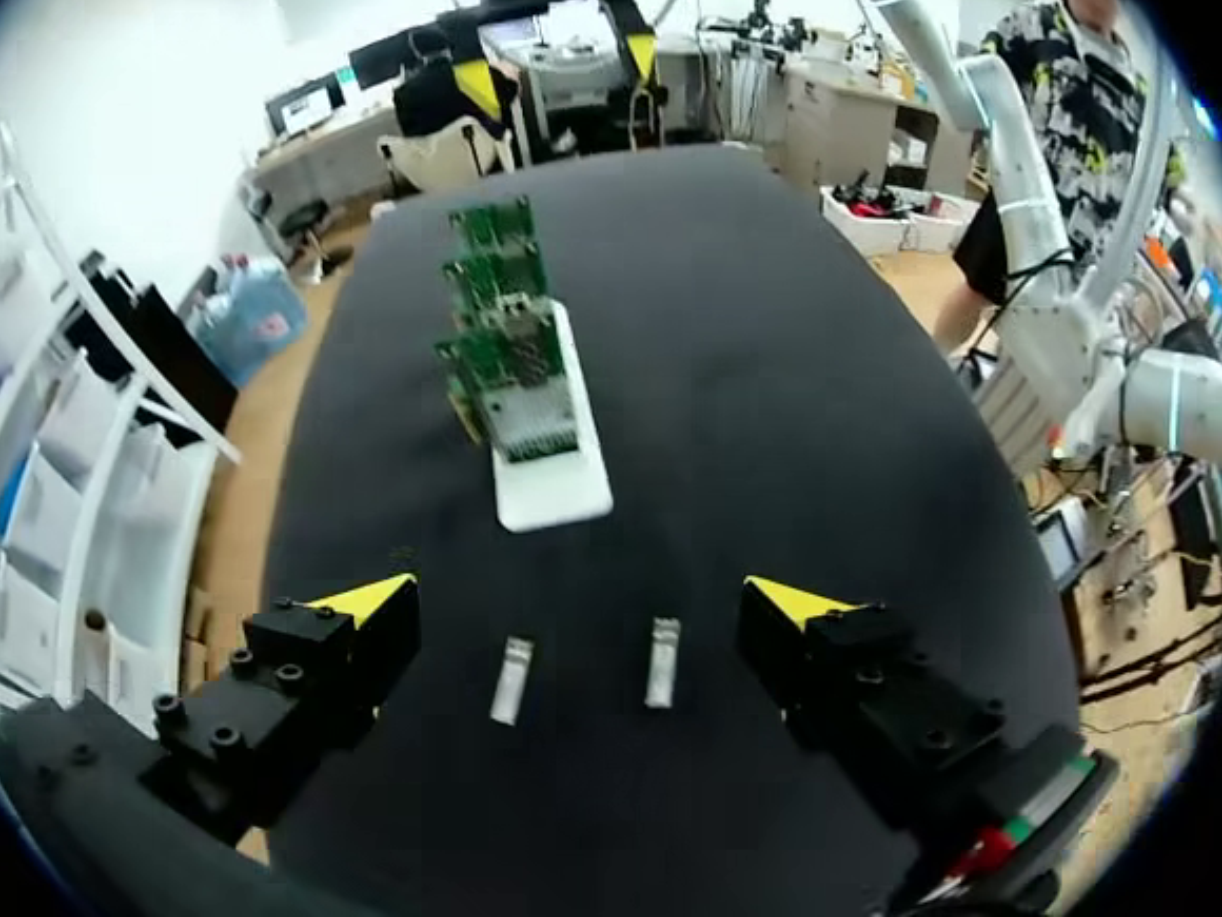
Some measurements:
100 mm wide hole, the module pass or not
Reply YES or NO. YES
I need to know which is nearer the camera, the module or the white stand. The module sits closer.
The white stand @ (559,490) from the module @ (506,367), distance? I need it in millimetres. ~120 mm
